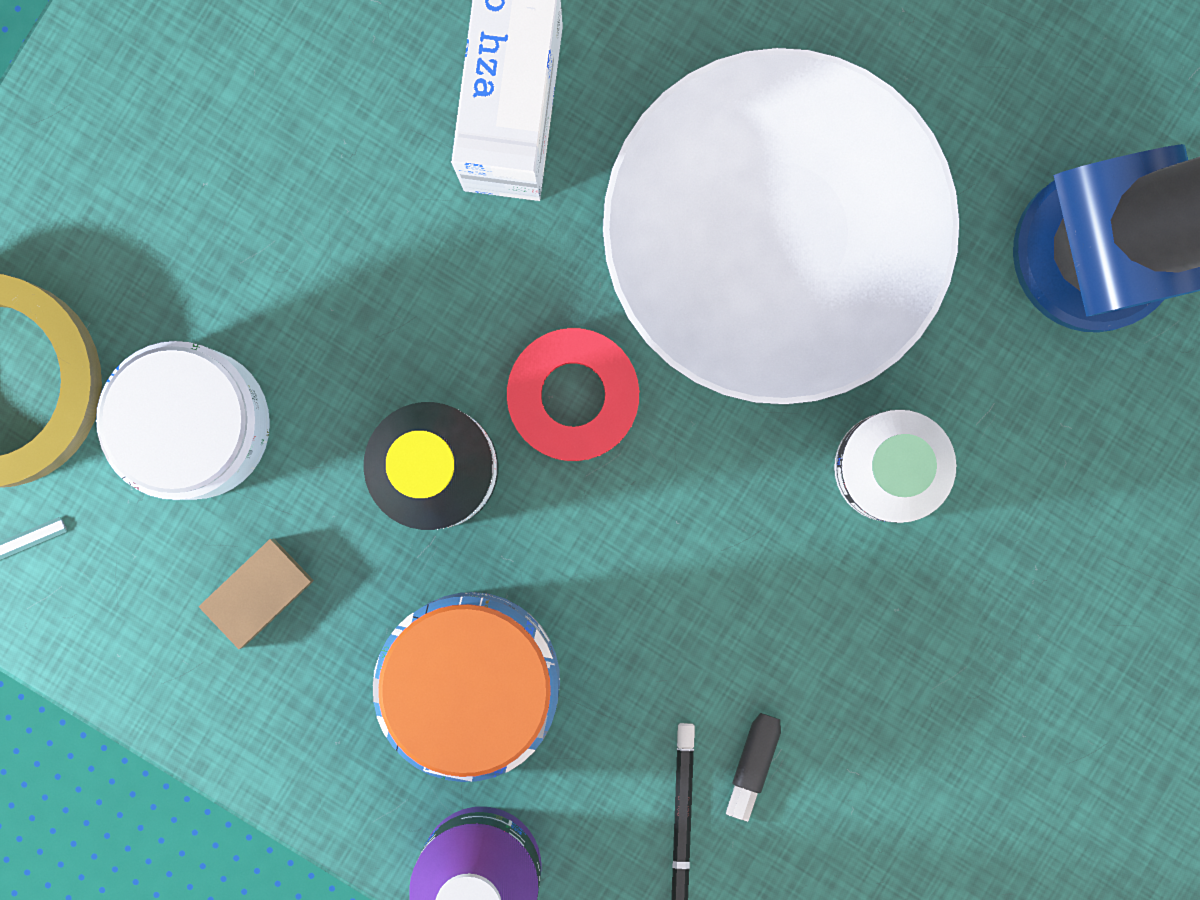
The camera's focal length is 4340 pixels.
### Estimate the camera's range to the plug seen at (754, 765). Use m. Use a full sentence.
The depth of the plug seen at (754, 765) is 2.15 m.

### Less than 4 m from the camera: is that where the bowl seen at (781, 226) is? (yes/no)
yes

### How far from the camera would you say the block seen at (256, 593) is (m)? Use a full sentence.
The block seen at (256, 593) appears at a camera distance of 2.14 m.

